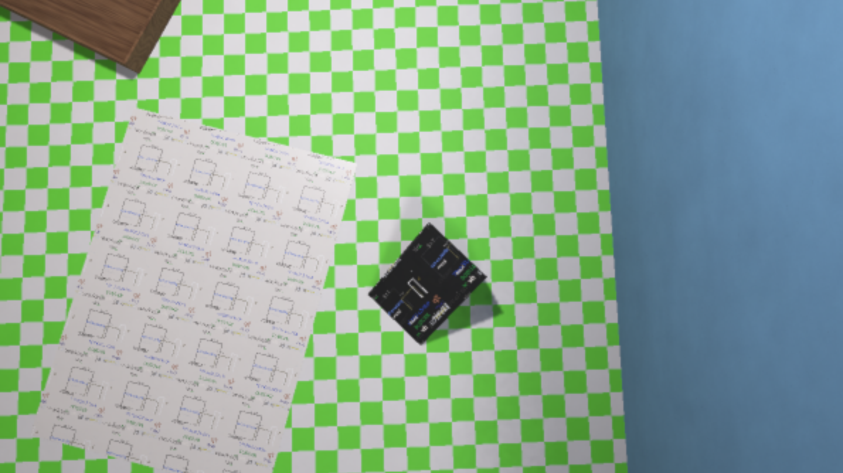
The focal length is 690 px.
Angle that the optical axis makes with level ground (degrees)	85
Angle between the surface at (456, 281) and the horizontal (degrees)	34
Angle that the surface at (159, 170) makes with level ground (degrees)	0
